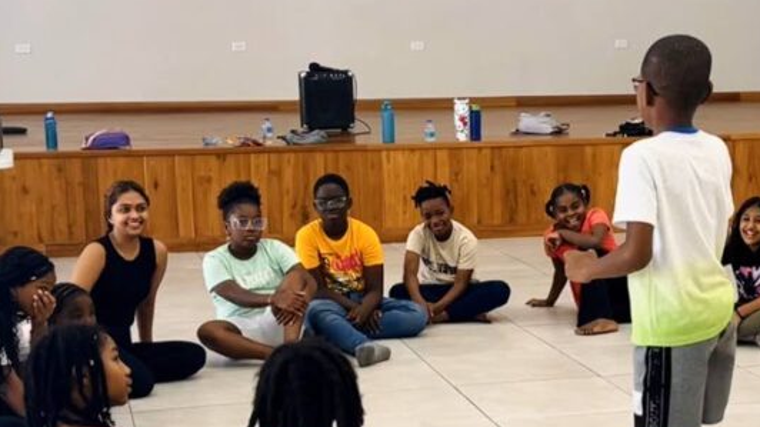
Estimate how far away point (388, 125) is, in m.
10.719
